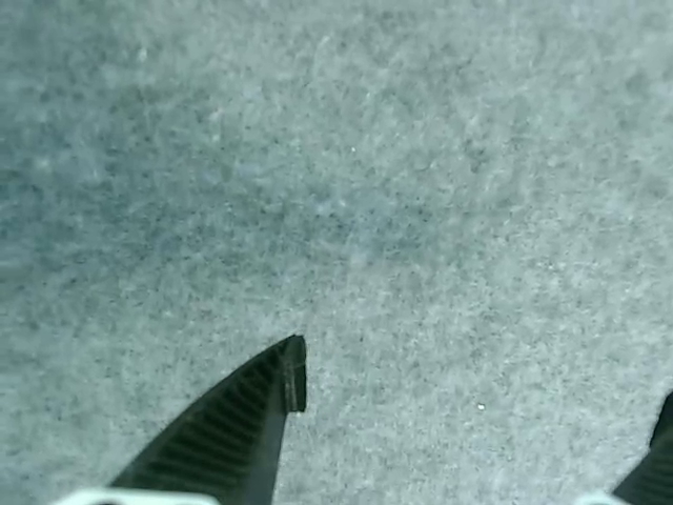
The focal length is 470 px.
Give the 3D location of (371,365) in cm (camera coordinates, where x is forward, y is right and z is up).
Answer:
(16.8, 0.8, -4.0)

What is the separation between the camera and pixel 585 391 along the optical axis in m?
0.174

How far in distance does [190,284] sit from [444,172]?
3.70 inches

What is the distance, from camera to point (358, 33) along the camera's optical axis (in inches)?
6.10

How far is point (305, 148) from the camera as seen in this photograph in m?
0.158

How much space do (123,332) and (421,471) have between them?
0.381ft

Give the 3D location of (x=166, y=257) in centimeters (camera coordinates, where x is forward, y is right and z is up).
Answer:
(15.8, -6.1, -0.1)

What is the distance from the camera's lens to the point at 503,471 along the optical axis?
0.176 m

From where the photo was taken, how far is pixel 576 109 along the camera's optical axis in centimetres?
16.2

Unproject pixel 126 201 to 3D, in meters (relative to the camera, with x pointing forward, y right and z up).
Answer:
(0.155, -0.073, 0.017)

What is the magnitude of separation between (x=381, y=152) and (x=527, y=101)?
0.052 m

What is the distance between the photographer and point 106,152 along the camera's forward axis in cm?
15.3

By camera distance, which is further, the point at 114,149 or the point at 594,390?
the point at 594,390

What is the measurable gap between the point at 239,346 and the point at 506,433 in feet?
0.334

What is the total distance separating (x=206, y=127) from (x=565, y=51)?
0.400 ft

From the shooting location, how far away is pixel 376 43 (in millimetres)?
156

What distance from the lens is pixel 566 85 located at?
0.528 ft

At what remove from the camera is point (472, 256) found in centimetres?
16.5

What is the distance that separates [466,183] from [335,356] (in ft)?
0.246

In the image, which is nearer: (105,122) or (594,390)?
(105,122)
